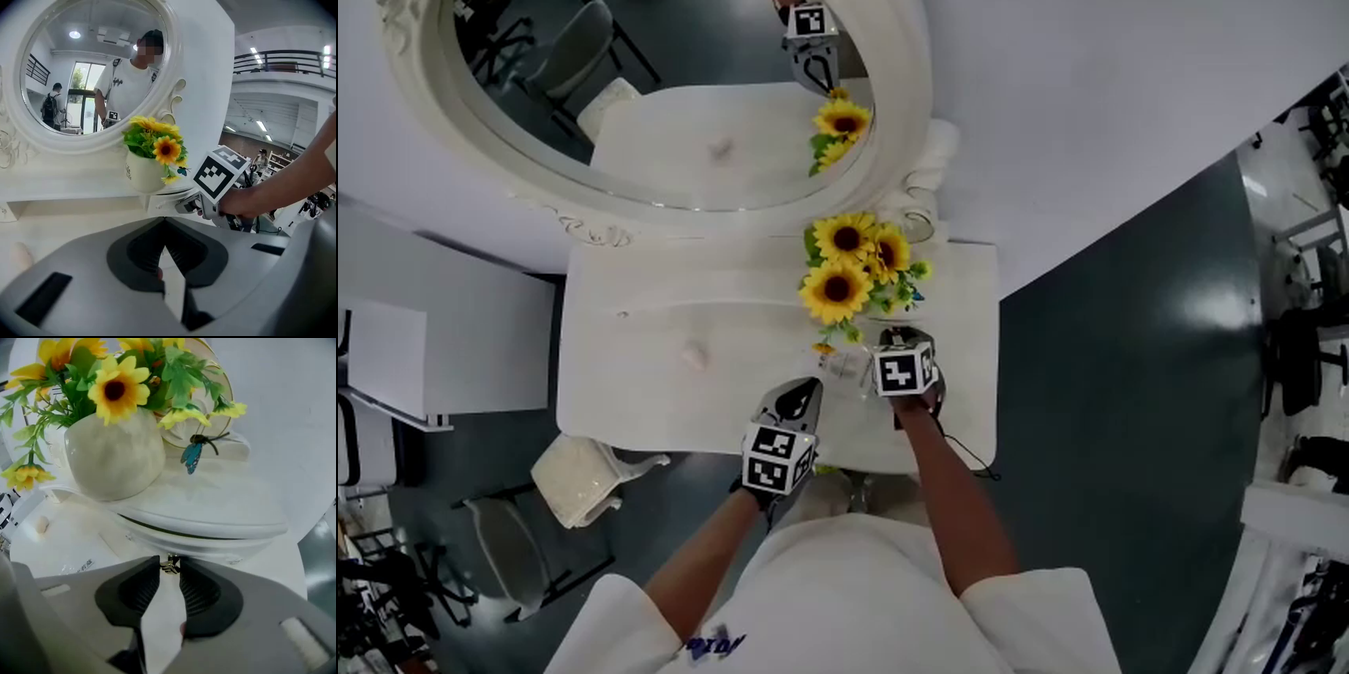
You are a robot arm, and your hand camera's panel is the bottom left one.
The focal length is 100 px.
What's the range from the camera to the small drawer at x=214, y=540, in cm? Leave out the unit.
8.2
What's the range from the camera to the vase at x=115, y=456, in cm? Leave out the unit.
7.4
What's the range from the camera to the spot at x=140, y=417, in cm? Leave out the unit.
7.4
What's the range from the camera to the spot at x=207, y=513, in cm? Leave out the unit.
7.4
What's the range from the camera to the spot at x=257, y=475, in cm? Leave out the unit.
10.9
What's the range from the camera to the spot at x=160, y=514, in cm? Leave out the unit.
8.1
